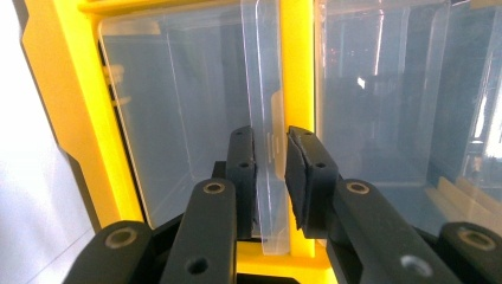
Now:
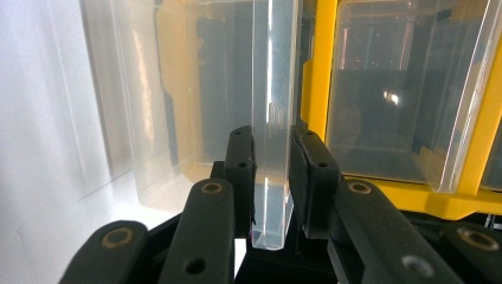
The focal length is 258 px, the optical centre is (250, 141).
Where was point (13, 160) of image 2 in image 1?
out of view
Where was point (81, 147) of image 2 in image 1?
out of view
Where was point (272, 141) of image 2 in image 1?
moved
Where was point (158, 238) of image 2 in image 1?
on the gripper
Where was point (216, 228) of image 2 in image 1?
on the gripper
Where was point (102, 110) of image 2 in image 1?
out of view
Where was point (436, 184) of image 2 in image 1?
hidden
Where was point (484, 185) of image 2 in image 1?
out of view
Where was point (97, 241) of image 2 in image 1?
on the gripper
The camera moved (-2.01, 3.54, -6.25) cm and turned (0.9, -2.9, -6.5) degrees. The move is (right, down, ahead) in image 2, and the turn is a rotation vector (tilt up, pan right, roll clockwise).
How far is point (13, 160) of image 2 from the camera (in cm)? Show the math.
Same point in image 1: out of view, so can't triangulate
Depth by eye ≈ 10.3 cm
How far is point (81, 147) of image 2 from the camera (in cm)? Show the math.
Same point in image 1: out of view, so can't triangulate
Depth by eye ≈ 13.2 cm
